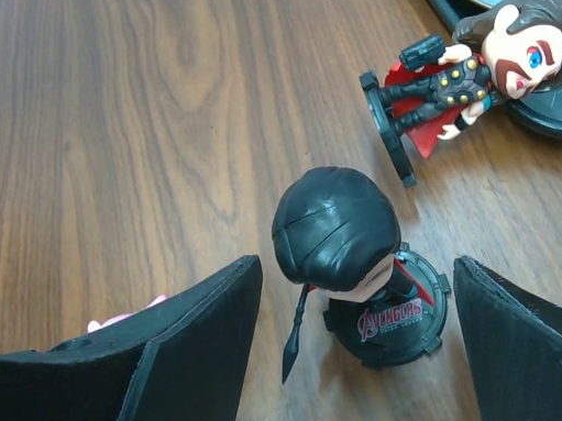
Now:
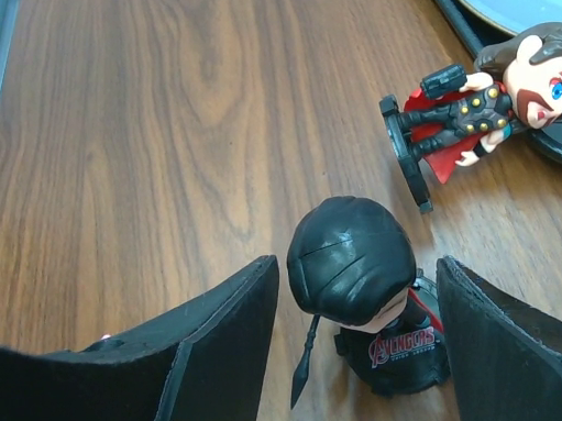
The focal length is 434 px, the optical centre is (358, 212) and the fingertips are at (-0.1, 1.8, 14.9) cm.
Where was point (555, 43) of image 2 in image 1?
[532, 12]
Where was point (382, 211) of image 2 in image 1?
[365, 179]
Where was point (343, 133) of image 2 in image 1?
[325, 113]
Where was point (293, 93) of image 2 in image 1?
[272, 75]
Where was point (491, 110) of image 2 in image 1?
[470, 81]
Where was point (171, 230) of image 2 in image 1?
[154, 216]
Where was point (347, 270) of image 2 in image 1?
[332, 236]
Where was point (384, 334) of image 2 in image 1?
[372, 308]
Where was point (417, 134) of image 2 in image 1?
[398, 109]
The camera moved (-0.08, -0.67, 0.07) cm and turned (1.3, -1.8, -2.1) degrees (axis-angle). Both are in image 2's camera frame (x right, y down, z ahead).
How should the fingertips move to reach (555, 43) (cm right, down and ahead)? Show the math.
In image 1: (532, 12)
Lens distortion: small
With the camera's turn undone = (532, 12) rotated by (-1.3, 1.8, 2.1) degrees = (553, 28)
Disparity in y = 28 − 43 = -15 px
Pixels from centre = 28 − 212 = -184 px
Depth = (focal length × move down − pixels from centre × move ahead) / disparity = (434 × (-0.67) − (-184) × 0.07) / (-15) = (-290.78 − (-12.88)) / (-15) = -277.9 / (-15) = 18.5 cm
Right of the camera = (x − centre x) × depth / focal length = (555 − 358) × 18.5 / 434 = 8.4 cm
Down from the camera = (y − centre y) × depth / focal length = (43 − 212) × 18.5 / 434 = -7.2 cm
Offset = (right, down, depth) − fingertips = (8.4, -7.2, 18.5) − (-0.1, 1.8, 14.9) = (8.5, -9.0, 3.6) cm
Would closing now pinch that exact spot? no
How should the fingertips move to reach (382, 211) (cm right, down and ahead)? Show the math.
In image 1: (365, 179)
Lens distortion: small
With the camera's turn undone = (365, 179) rotated by (-1.3, 1.8, 2.1) degrees = (380, 189)
Disparity in y = 189 − 211 = -22 px
Pixels from centre = 189 − 212 = -23 px
Depth = (focal length × move down − pixels from centre × move ahead) / disparity = (434 × (-0.67) − (-23) × 0.07) / (-22) = (-290.78 − (-1.61)) / (-22) = -289.17 / (-22) = 13.1 cm
Right of the camera = (x − centre x) × depth / focal length = (382 − 358) × 13.1 / 434 = 0.7 cm
Down from the camera = (y − centre y) × depth / focal length = (211 − 212) × 13.1 / 434 = 0.0 cm
Offset = (right, down, depth) − fingertips = (0.7, 0.0, 13.1) − (-0.1, 1.8, 14.9) = (0.8, -1.8, -1.8) cm
Would closing now pinch that exact spot? no
